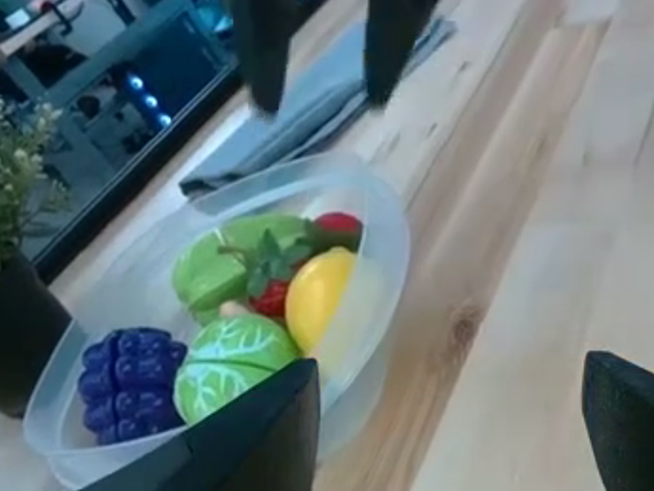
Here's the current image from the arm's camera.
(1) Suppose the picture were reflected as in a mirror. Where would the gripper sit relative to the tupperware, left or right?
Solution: left
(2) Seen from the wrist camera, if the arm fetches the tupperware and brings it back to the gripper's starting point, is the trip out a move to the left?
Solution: yes
